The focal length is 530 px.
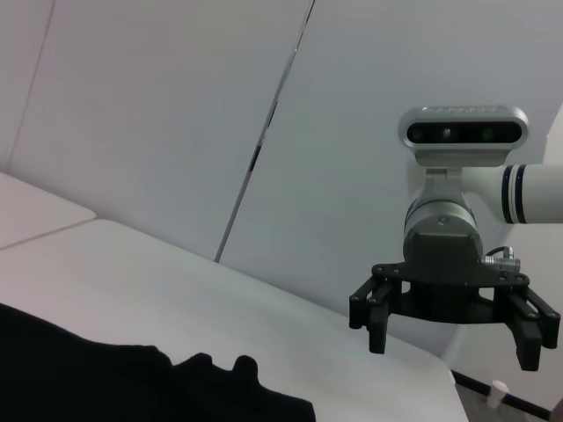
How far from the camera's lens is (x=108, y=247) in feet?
2.47

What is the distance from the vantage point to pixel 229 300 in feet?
2.37

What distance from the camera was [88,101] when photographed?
874 mm

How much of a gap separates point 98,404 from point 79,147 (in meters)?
0.56

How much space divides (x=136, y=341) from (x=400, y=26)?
1.753 ft

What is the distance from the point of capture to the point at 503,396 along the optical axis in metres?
2.13

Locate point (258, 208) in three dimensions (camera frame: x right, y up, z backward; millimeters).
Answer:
(-27, 8, -824)

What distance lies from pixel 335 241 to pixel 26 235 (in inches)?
16.84

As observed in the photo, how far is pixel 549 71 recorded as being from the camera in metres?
0.72

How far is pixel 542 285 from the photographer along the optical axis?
6.387 ft

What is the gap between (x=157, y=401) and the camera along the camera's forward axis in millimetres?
446

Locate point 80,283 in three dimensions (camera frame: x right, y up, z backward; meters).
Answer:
(-0.222, -0.079, -0.613)

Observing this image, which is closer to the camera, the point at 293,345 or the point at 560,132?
the point at 293,345

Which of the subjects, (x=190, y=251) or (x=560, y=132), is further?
(x=560, y=132)

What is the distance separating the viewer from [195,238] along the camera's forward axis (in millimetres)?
851

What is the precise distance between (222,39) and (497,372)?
186.5cm

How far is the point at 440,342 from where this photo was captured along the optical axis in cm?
81.7

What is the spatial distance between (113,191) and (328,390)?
0.49 meters

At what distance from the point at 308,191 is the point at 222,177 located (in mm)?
135

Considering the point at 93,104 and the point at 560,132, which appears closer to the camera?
the point at 93,104

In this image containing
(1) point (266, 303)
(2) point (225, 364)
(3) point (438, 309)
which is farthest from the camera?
(1) point (266, 303)

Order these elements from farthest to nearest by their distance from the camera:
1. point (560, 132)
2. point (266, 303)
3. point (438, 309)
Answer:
point (560, 132), point (266, 303), point (438, 309)

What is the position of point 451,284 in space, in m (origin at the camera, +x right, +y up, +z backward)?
(0.123, -0.049, -0.375)
